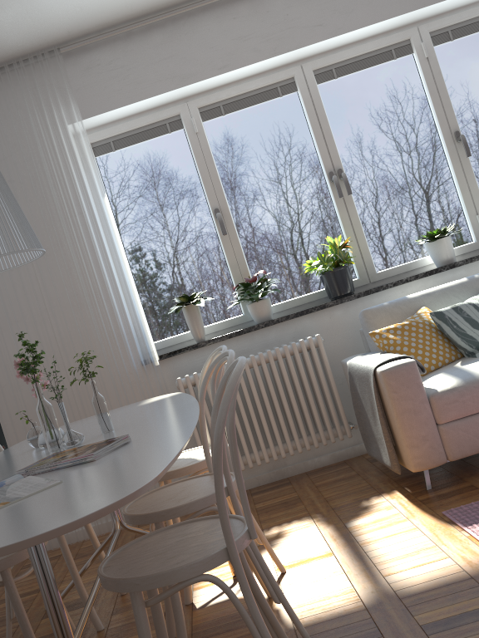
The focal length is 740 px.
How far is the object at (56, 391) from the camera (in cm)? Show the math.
Edge pixels: (46, 368), (78, 445)
True size ≈ 27.5 cm
Apparent size = √((78 − 46)² + (445 − 368)²) = 83 px
Distance = focal length × true size ÷ apparent size = 740 × 27.5 ÷ 83 = 245.2 cm
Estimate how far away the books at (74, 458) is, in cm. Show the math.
Edge pixels: (19, 471), (128, 443)
True size ≈ 31.5 cm
Apparent size = √((128 − 19)² + (471 − 443)²) = 113 px
Distance = focal length × true size ÷ apparent size = 740 × 31.5 ÷ 113 = 206.3 cm
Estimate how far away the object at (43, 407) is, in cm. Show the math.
Edge pixels: (21, 359), (51, 451)
True size ≈ 35.1 cm
Apparent size = √((51 − 21)² + (451 − 359)²) = 97 px
Distance = focal length × true size ÷ apparent size = 740 × 35.1 ÷ 97 = 267.8 cm
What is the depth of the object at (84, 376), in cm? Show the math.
Edge pixels: (90, 350), (104, 433)
True size ≈ 29.3 cm
Apparent size = √((104 − 90)² + (433 − 350)²) = 84 px
Distance = focal length × true size ÷ apparent size = 740 × 29.3 ÷ 84 = 258.1 cm
